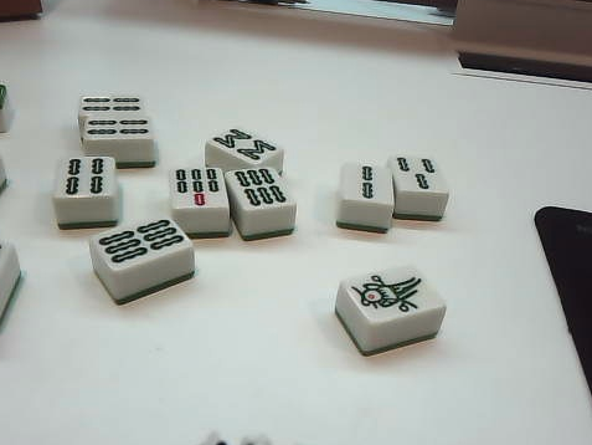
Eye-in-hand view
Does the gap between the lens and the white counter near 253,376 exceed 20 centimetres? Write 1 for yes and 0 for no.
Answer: 1
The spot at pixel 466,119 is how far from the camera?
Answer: 48.5 centimetres
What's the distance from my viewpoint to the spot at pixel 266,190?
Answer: 32.7 centimetres
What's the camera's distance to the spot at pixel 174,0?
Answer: 67.3 centimetres
